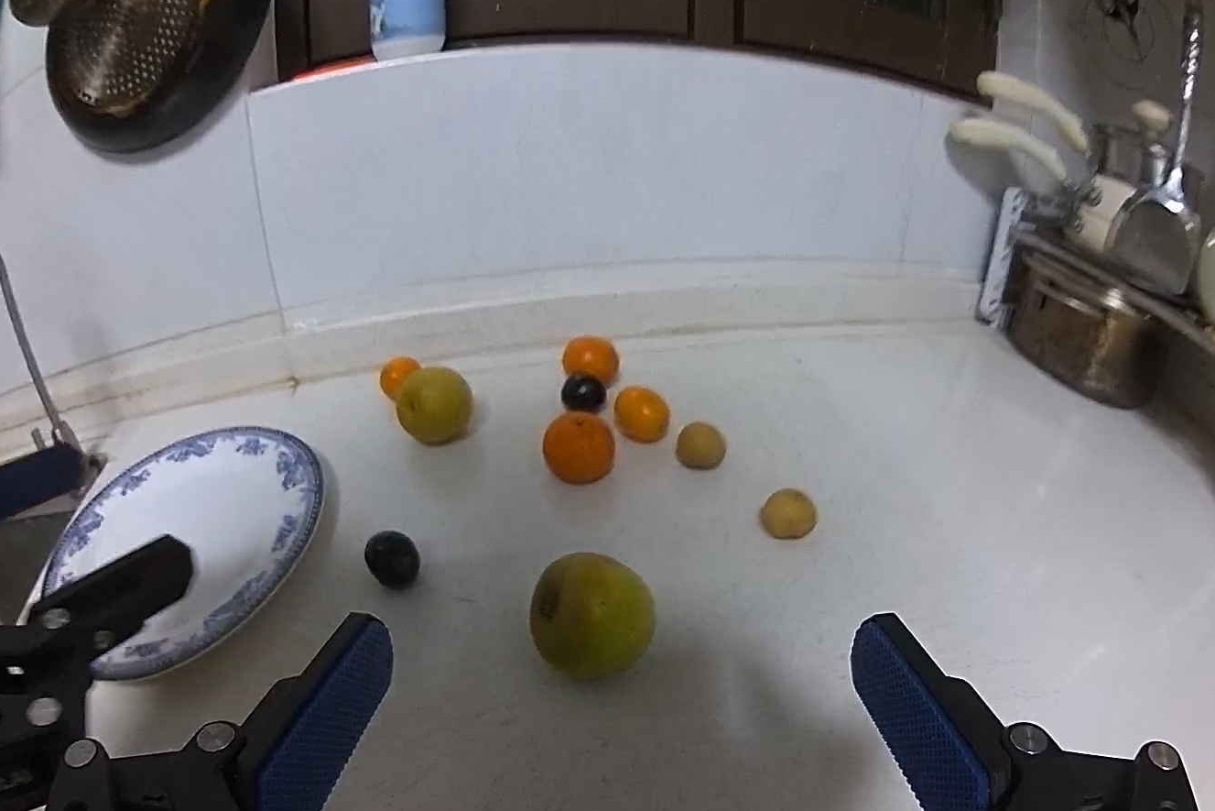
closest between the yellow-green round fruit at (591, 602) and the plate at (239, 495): the yellow-green round fruit
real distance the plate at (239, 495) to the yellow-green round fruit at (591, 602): 252 mm
